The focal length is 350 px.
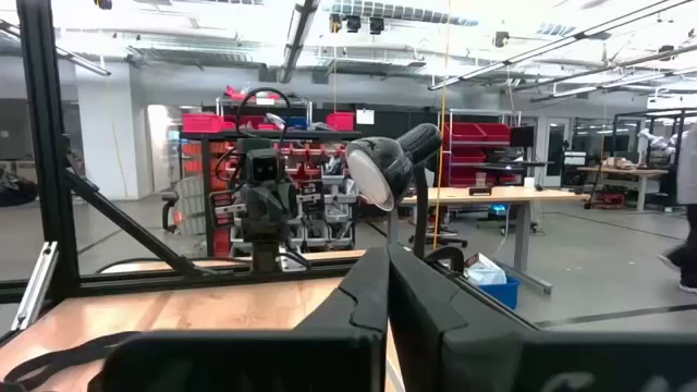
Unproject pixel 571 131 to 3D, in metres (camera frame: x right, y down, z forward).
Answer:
(3.416, -1.030, 5.424)

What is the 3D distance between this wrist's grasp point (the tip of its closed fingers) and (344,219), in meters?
2.282

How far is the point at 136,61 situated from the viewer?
4.793 m

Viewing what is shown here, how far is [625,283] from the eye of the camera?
2.889 meters

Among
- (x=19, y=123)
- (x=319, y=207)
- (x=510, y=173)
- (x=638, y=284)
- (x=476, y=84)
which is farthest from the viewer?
(x=476, y=84)

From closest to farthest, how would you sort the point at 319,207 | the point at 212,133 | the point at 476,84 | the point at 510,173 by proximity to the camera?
the point at 319,207, the point at 212,133, the point at 510,173, the point at 476,84

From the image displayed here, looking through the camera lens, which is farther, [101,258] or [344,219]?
[101,258]

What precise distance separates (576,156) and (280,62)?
4.559 metres

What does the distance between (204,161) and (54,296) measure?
1.993 m

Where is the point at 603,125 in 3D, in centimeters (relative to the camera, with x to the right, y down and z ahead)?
(394.7, -112.2, 545.0)

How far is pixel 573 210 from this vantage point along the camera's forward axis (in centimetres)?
558.6

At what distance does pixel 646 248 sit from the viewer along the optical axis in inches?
150.48

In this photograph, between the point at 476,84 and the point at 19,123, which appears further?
the point at 476,84

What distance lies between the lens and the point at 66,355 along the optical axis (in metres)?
0.449

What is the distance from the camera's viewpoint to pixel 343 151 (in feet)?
7.681

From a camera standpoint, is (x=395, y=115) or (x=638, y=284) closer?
(x=638, y=284)

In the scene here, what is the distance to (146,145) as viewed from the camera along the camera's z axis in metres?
4.979

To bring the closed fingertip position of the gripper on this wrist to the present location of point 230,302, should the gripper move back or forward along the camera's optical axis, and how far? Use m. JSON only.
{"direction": "forward", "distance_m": 0.520}

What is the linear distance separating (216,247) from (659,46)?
6198 millimetres

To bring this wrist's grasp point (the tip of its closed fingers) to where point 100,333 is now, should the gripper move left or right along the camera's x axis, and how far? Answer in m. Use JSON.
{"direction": "left", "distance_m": 0.380}

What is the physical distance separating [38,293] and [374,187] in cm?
56.9

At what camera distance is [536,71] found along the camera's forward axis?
17.059 feet

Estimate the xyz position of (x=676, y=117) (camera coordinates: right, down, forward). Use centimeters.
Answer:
(464.6, -115.0, 498.6)

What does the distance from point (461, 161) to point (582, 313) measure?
204.1 centimetres

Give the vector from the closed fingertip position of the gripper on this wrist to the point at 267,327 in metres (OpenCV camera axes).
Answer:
(-0.139, 0.181, 0.435)

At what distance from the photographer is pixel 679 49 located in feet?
15.130

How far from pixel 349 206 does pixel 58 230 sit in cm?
185.1
